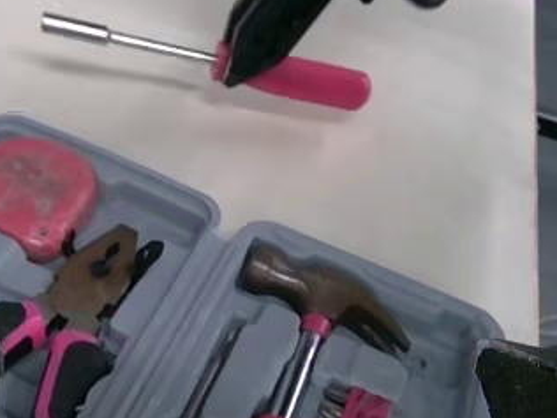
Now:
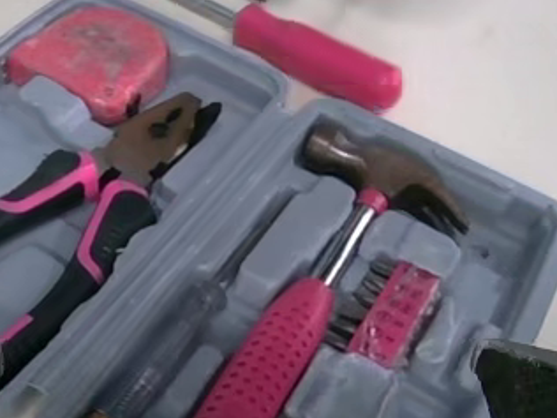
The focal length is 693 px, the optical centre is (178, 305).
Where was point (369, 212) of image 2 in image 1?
[315, 338]
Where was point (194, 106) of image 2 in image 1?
[132, 240]
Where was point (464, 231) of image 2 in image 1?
[405, 350]
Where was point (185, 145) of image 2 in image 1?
[128, 282]
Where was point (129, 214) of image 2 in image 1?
[83, 366]
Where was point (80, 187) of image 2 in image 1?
[28, 341]
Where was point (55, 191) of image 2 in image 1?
[3, 348]
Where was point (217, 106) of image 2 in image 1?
[159, 244]
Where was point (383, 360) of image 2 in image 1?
out of view
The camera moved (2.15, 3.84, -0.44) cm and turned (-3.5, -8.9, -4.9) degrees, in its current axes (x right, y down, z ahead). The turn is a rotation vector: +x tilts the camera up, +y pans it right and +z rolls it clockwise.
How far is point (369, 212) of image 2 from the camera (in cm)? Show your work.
In image 1: (315, 338)
Lens distortion: small
With the camera's turn undone = (315, 338) rotated by (3.5, 8.9, 4.9) degrees = (429, 313)
Shift in y = 313 - 212 = 101 px
Pixels from centre = 313 - 305 = 8 px
Depth = (focal length * move down - pixels from centre * move ahead) / shift = (693 * 3.84 - 8 * (-0.44)) / 101 = (2661.12 - (-3.52)) / 101 = 2664.64 / 101 = 26.4 cm
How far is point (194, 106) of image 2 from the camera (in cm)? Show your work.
In image 1: (132, 240)
Lens distortion: small
With the camera's turn undone = (132, 240) rotated by (3.5, 8.9, 4.9) degrees = (247, 198)
Shift in y = 198 - 106 = 92 px
Pixels from centre = 198 - 305 = -107 px
Depth = (focal length * move down - pixels from centre * move ahead) / shift = (693 * 3.84 - (-107) * (-0.44)) / 92 = (2661.12 - 47.08) / 92 = 2614.04 / 92 = 28.4 cm
